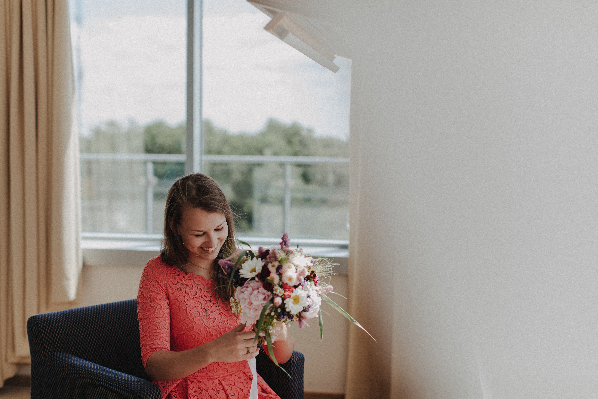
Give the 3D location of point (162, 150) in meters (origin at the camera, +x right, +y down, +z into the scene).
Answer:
(-0.93, -0.33, 2.92)

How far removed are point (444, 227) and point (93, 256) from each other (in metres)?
1.94

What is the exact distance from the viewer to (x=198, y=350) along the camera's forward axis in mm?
1257

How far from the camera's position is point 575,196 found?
1.22 m

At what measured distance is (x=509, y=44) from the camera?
4.87ft

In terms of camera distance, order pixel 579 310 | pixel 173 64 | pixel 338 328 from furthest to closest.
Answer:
1. pixel 173 64
2. pixel 338 328
3. pixel 579 310

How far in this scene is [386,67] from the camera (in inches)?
79.0

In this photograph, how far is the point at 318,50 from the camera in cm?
130

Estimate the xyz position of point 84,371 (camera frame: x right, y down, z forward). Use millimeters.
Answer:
(-691, 555, 1375)

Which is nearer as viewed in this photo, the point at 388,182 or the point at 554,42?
the point at 554,42

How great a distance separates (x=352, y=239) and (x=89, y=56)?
208 cm

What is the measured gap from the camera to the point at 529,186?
1.35 meters

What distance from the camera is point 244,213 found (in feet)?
7.41

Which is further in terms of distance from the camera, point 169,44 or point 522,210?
point 169,44

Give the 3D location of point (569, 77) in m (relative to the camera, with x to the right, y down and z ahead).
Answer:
(0.81, -0.37, 1.29)

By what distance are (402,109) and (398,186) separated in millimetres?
364

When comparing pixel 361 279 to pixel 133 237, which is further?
pixel 133 237

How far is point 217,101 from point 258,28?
56 centimetres

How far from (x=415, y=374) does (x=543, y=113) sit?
50.8 inches

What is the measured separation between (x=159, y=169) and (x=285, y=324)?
80.1 inches

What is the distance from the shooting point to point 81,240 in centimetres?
246

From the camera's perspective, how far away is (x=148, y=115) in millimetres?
2844

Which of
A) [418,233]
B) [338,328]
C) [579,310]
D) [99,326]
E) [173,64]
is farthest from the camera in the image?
[173,64]
